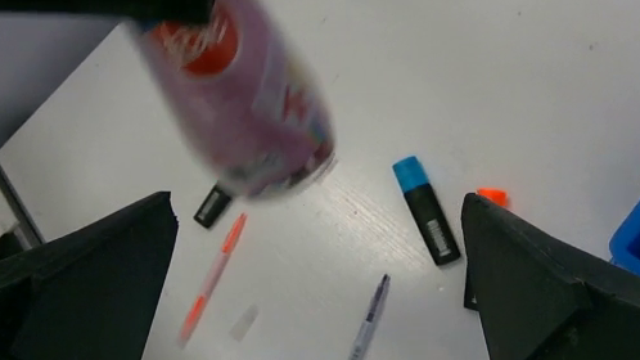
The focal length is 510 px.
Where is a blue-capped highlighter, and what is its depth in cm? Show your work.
Location: (415, 185)
Opposite edges: (403, 160), (449, 262)
Size in the image = sqrt((449 - 403)^2 + (262 - 160)^2) = 112 px
Physical size ≈ 10.4 cm
Distance = focal length * physical size / size in the image = 510 * 10.4 / 112 = 47.4 cm
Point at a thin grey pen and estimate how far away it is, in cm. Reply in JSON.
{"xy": [366, 331], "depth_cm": 44.3}
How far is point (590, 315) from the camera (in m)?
0.073
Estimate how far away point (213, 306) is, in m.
0.509
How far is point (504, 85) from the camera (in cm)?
50.2
